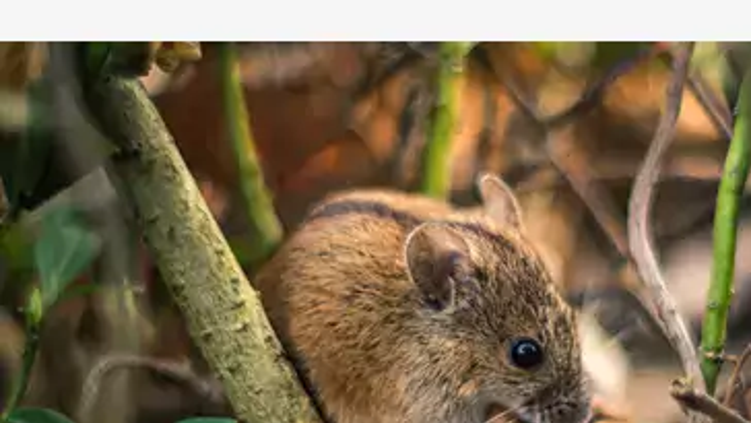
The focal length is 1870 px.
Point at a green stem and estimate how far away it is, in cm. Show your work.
Position in the image: (727, 244)
Edge pixels: (710, 393), (743, 83)
Apparent size = √((743 − 710)² + (393 − 83)²) = 312 px
Real size ≈ 5.0 cm
Depth = focal length × real size ÷ apparent size = 1870 × 5.0 ÷ 312 = 30.0 cm
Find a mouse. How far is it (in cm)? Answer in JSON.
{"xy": [423, 339], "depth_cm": 30.6}
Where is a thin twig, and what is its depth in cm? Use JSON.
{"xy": [646, 246], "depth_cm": 30.6}
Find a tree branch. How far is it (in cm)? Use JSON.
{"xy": [275, 405], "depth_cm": 30.4}
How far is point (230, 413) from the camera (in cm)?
30.7
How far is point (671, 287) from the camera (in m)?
0.306
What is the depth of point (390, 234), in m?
0.307
